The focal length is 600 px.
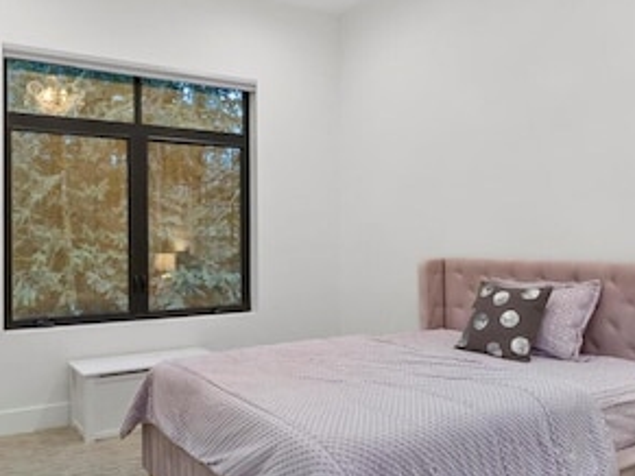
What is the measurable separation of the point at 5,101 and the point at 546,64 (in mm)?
3307

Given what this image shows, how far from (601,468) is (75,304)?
322 centimetres

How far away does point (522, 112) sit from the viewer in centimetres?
369

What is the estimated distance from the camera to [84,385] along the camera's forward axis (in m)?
3.47

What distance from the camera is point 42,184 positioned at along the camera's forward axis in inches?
153

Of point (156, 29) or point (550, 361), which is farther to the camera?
point (156, 29)

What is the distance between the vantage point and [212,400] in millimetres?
2205

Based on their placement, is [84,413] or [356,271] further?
[356,271]

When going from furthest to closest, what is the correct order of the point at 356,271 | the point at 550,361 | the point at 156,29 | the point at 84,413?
the point at 356,271 → the point at 156,29 → the point at 84,413 → the point at 550,361

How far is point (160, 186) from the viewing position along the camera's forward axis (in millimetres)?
4370

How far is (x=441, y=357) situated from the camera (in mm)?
2905

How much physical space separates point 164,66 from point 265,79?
82 cm

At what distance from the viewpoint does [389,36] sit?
4.61 metres

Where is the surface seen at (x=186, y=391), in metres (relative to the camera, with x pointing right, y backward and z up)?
(-0.54, -2.39, -0.62)

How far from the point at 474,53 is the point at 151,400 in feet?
9.57

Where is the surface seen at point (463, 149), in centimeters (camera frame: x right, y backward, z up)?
(95, -405, 58)

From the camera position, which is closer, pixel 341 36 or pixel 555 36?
pixel 555 36

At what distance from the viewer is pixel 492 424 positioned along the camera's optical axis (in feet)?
6.51

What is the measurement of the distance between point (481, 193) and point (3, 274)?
3060 mm

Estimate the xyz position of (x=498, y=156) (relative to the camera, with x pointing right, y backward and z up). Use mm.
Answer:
(1108, -3836, 505)

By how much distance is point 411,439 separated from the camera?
5.85 feet

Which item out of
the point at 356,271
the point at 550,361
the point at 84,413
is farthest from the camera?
the point at 356,271

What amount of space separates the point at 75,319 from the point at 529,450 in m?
3.03
